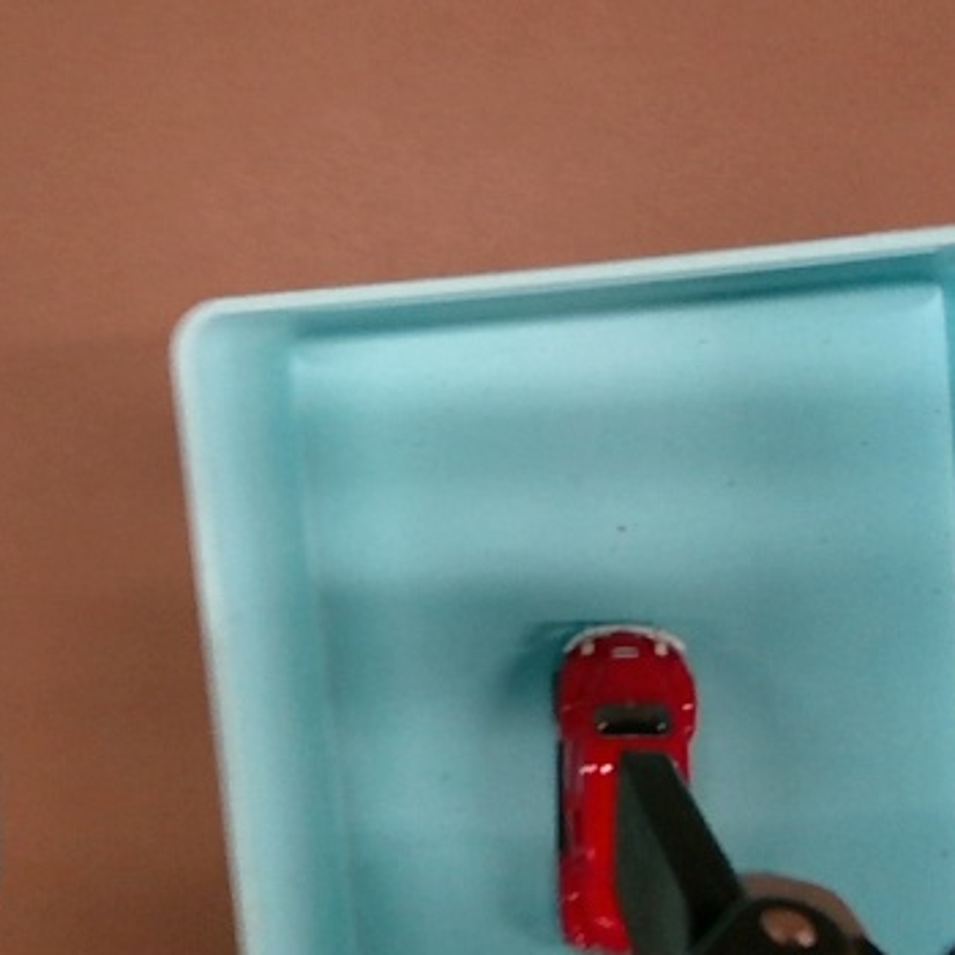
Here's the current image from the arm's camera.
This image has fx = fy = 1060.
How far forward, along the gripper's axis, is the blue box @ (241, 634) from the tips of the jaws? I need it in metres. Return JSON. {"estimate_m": 0.124}
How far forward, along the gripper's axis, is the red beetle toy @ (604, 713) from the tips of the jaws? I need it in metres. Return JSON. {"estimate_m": 0.158}
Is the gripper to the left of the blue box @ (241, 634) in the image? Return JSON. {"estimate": false}
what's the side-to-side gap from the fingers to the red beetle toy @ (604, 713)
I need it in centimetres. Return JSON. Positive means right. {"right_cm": 8.1}
